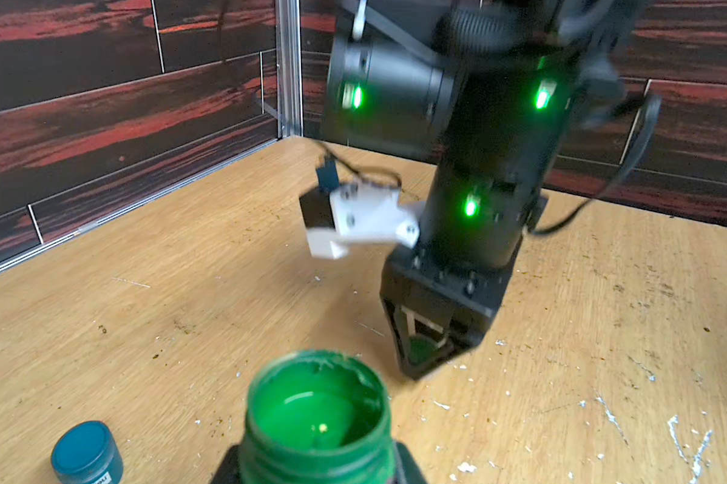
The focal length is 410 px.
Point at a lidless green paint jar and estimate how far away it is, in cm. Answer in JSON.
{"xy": [317, 459], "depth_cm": 6.6}
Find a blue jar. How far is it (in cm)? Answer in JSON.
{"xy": [86, 459], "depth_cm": 23.7}
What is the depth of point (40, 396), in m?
0.315
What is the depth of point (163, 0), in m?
0.559
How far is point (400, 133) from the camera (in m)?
0.191
